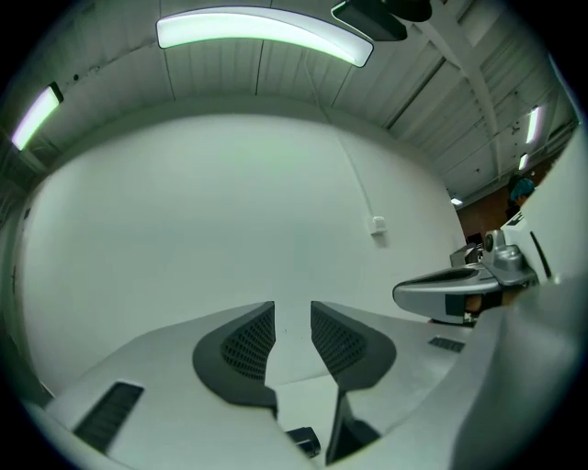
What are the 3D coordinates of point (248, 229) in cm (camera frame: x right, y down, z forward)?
(-17.9, -1.9, 52.5)

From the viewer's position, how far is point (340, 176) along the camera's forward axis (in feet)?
2.469

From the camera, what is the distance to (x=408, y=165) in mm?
1140

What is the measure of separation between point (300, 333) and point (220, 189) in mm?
668

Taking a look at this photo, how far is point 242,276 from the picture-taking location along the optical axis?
0.465 metres

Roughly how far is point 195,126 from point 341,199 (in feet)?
3.368

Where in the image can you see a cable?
(358,180)

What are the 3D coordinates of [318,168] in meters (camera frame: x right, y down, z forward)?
(0.134, -0.374, 0.729)

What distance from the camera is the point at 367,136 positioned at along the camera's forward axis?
107.2 centimetres

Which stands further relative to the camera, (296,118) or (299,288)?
(296,118)

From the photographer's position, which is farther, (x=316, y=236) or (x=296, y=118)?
(x=296, y=118)

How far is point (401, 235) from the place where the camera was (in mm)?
741

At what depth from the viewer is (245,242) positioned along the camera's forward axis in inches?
19.96

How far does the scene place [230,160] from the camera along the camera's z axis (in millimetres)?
613

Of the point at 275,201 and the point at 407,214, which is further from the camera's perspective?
the point at 407,214

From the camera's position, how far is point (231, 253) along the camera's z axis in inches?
18.96

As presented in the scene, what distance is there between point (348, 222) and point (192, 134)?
3.413 ft

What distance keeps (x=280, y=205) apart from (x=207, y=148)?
0.534 m
